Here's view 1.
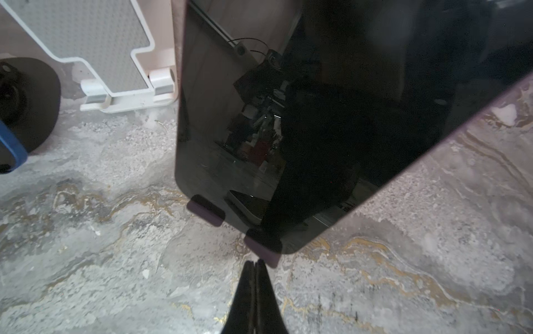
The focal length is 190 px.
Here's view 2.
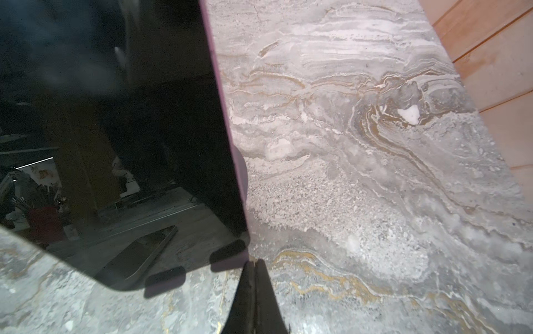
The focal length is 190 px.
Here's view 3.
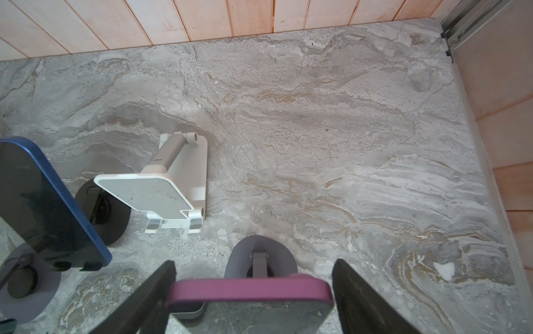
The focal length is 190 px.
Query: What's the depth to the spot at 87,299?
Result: 223 mm
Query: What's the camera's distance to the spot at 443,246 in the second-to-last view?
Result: 155 mm
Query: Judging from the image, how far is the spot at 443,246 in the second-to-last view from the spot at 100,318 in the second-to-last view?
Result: 270 mm
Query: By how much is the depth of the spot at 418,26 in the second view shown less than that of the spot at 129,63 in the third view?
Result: 92 mm
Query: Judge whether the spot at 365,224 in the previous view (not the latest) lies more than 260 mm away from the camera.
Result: No
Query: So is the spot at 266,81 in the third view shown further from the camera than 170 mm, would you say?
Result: Yes
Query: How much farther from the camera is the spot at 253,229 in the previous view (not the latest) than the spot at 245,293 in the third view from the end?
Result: 78 mm
